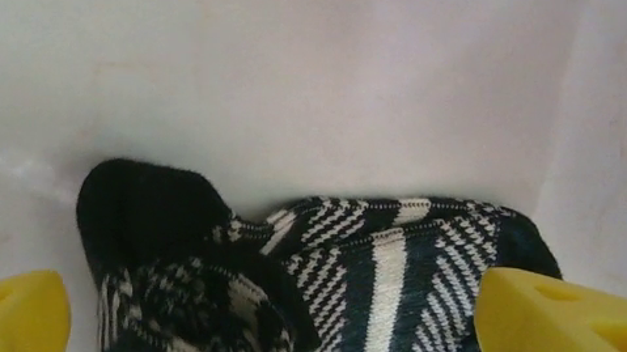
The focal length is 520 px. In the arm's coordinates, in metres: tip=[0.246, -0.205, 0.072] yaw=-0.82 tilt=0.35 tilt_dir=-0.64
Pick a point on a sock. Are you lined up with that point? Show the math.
Sock: at (367, 296)
Spot straight below the gripper: (202, 161)
Gap right in the image ≈ 0.049 m
Gap up in the image ≈ -0.054 m
Image right, in the arm's axes = (cos(yaw), sin(yaw)) = (cos(-0.82), sin(-0.82)) = (0.682, -0.731)
Image up, in the arm's axes = (-sin(yaw), cos(yaw)) = (0.731, 0.682)
Move = gap right × image right + gap up × image up = 0.049 × (0.682, -0.731) + (-0.054) × (0.731, 0.682) = (-0.006, -0.073) m
New position = tip + move = (0.246, -0.205) + (-0.006, -0.073) = (0.240, -0.278) m
Distance to move = √((-0.006)² + (-0.073)²) = 0.073 m
Lined up (within 0.02 m)? 0.073 ≥ 0.02, so no
